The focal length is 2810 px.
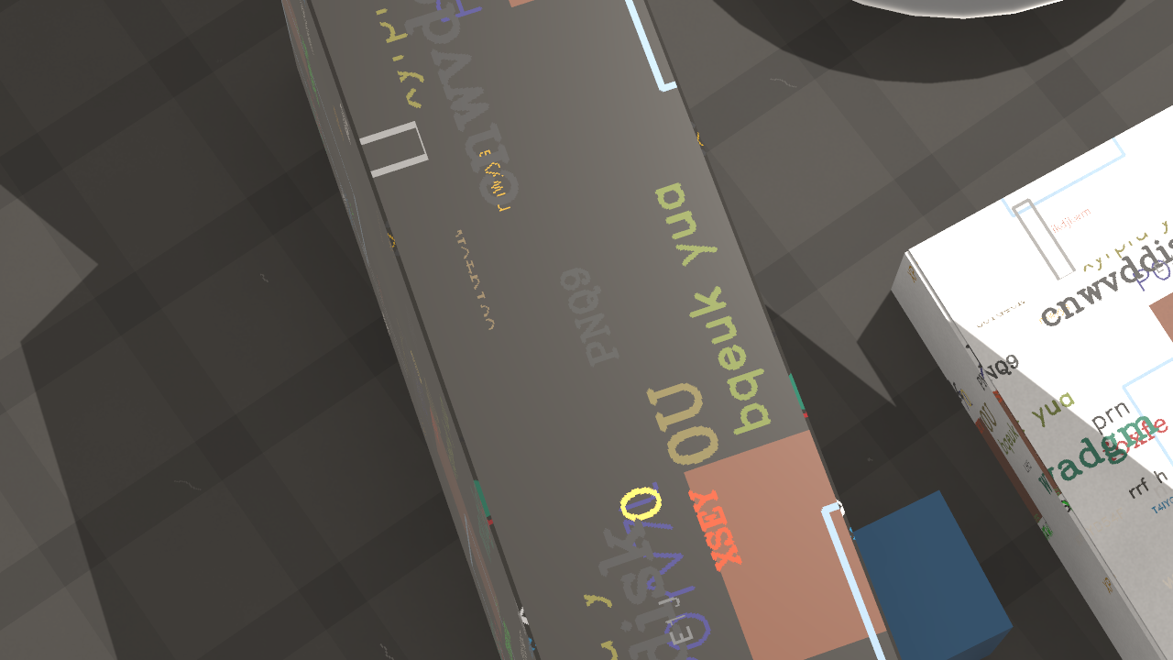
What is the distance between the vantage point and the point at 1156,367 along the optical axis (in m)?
0.65

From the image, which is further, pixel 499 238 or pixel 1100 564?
pixel 1100 564

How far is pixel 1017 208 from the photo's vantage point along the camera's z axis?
665 millimetres

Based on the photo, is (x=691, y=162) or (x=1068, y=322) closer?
(x=691, y=162)

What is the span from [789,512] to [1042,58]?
0.760ft

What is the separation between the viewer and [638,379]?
0.52 m

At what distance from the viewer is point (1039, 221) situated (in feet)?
2.18

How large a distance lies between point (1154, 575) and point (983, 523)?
4.9cm

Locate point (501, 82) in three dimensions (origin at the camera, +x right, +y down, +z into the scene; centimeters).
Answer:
(-1.6, -4.7, 53.9)

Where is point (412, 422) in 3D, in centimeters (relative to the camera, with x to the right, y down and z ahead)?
(-4.2, 2.2, 67.9)

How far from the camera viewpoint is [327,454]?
2.219 feet

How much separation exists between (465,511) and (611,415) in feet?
0.26

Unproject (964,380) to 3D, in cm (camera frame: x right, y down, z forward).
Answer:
(9.0, 1.2, 67.0)

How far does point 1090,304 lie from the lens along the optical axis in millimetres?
658

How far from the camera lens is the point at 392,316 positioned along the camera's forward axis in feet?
2.07

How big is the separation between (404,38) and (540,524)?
0.10m

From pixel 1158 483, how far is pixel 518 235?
0.19 metres

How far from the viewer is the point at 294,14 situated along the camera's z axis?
61.7 centimetres

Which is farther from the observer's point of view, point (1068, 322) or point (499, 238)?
point (1068, 322)

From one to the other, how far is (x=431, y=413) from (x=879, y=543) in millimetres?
110

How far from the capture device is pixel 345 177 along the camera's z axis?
0.63 meters
